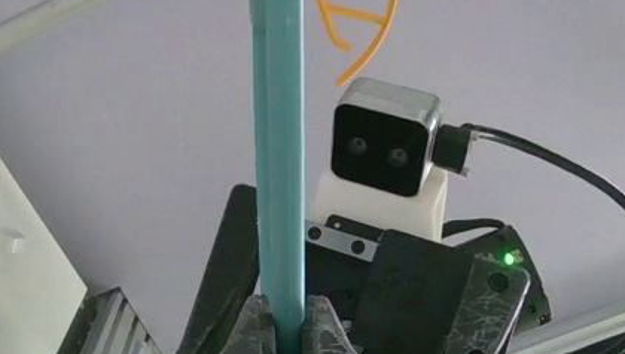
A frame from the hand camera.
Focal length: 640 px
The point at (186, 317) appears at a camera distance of 32.1 in.
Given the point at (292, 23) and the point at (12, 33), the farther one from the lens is the point at (12, 33).
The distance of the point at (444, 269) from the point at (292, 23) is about 6.9 in.
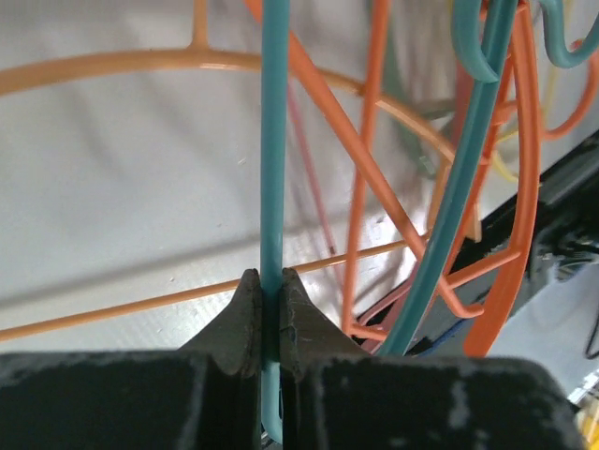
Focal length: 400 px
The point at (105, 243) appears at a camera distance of 7.1 in.
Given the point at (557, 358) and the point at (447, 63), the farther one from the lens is the point at (557, 358).
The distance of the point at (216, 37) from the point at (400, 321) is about 5.7 in.
